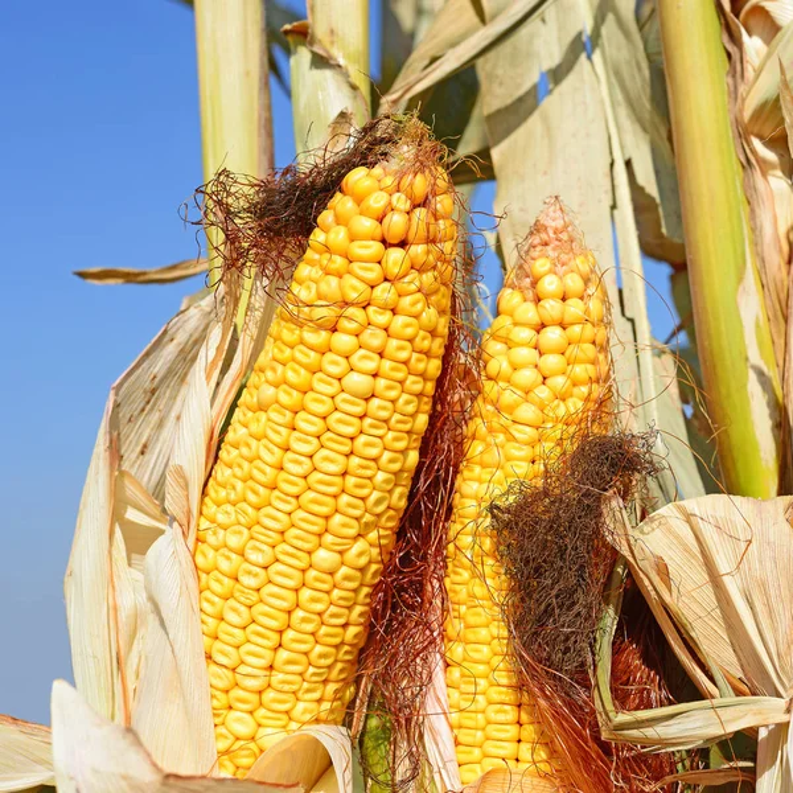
The husk at (157, 533) appears at a camera distance of 38.5 centimetres.
As the crow flies, the corn cob at (323, 460) to the husk at (157, 533) is 6.3 centimetres.
In the comparison between the corn cob at (323, 460) and point (616, 31), the closer to the camera is the corn cob at (323, 460).
